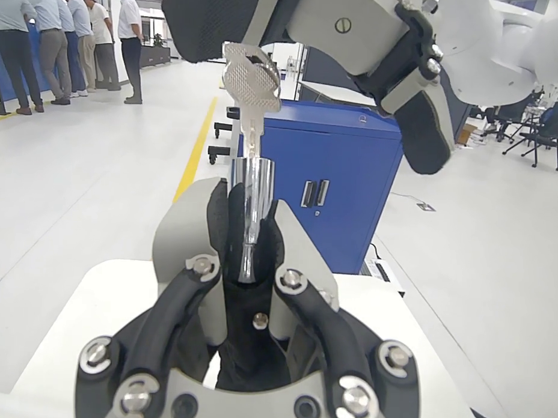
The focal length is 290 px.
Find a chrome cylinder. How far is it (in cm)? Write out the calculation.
Location: (255, 174)
Endpoints: (249, 282), (253, 157)
Apparent size = √((253 − 249)² + (282 − 157)²) = 125 px
Actual size ≈ 4.9 cm
Depth = focal length × actual size ÷ apparent size = 290 × 4.9 ÷ 125 = 11.4 cm
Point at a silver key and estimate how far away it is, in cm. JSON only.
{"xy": [252, 81], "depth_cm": 12.6}
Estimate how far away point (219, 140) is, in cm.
334.3
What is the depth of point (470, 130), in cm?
452.7
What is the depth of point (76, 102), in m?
4.27
